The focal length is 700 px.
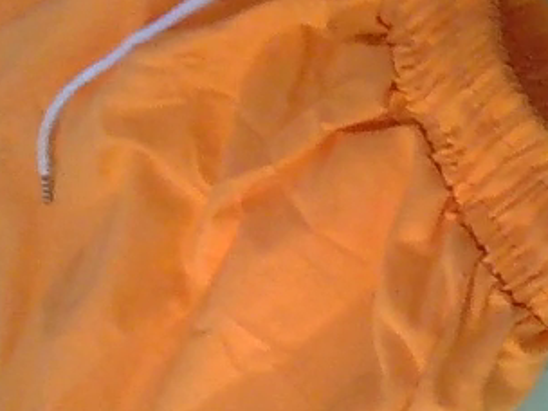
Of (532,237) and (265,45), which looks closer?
(532,237)

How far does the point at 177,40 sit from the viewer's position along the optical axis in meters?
0.268

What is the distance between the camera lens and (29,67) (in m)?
0.355

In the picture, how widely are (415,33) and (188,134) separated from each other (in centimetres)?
10.1

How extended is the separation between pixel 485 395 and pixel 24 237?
0.813ft

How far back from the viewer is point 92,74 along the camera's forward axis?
316 mm

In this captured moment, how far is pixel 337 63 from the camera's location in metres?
0.234

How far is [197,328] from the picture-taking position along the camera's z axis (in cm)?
27.8

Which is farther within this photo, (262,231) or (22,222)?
(22,222)

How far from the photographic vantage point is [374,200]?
226 millimetres

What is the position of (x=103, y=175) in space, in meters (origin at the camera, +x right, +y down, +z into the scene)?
(-0.074, -0.013, 0.319)

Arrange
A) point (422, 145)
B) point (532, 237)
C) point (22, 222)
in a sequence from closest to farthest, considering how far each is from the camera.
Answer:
point (532, 237) → point (422, 145) → point (22, 222)

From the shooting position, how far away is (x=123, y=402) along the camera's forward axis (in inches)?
12.25

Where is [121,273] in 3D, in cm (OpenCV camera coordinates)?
(-6.2, 2.8, 29.8)

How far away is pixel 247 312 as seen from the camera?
0.251 meters

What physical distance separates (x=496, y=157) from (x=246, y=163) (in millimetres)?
91

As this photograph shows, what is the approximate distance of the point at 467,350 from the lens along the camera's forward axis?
19.7 cm

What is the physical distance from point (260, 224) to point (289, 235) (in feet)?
0.043

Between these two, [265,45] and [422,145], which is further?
[265,45]

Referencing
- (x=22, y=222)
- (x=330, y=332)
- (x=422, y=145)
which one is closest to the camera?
(x=422, y=145)

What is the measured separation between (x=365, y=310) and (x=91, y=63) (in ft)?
0.568

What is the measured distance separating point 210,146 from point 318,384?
0.315ft

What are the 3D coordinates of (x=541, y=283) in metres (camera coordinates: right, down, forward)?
(0.073, 0.021, 0.185)
